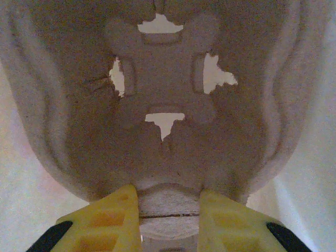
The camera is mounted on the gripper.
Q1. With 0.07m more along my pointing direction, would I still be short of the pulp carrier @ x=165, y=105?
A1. no

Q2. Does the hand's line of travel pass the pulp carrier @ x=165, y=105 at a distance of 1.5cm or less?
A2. no

